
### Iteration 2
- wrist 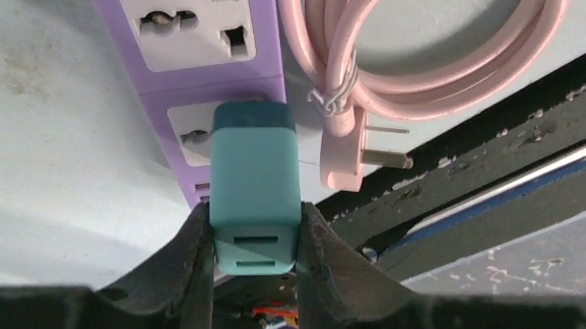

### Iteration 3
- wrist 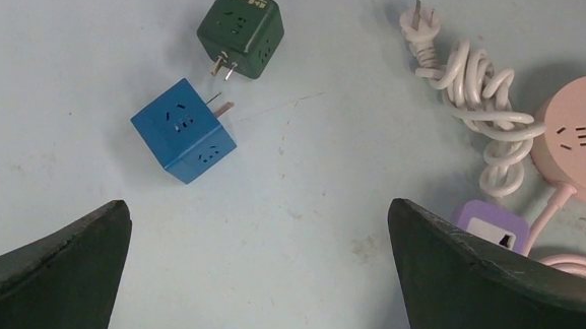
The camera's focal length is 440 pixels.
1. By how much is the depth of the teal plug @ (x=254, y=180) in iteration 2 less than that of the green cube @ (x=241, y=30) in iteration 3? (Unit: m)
0.248 metres
